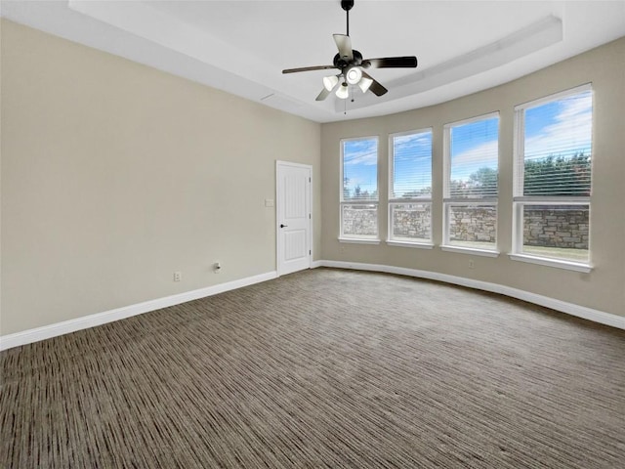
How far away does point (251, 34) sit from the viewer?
3580 millimetres

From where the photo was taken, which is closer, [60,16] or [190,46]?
[60,16]

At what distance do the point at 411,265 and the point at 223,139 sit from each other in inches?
153

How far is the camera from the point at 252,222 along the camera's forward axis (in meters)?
5.14

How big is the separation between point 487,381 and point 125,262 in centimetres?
381

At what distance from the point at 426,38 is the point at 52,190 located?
14.5 feet

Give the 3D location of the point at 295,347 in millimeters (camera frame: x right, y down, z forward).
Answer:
(-158, 1042, 2846)

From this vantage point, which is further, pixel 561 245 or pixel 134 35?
pixel 561 245

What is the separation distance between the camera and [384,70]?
4.52 metres

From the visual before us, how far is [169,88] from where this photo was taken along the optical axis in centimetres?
394

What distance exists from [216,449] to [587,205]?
436 centimetres

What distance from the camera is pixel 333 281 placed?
5.27 metres

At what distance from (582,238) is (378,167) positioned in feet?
10.9

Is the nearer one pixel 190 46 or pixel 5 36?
pixel 5 36

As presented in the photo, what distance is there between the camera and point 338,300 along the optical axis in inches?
167

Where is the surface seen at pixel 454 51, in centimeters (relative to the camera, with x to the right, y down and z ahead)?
(183, -236, 397)

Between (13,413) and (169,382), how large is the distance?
35.2 inches

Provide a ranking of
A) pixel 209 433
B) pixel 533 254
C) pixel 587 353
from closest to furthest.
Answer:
pixel 209 433 → pixel 587 353 → pixel 533 254

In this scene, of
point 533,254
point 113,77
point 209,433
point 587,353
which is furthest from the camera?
point 533,254

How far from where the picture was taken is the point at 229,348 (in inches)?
112

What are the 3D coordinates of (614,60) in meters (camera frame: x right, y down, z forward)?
(3.13, -1.80, 3.19)

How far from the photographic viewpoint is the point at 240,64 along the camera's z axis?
13.2 ft

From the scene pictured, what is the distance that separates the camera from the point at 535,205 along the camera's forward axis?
13.3 feet
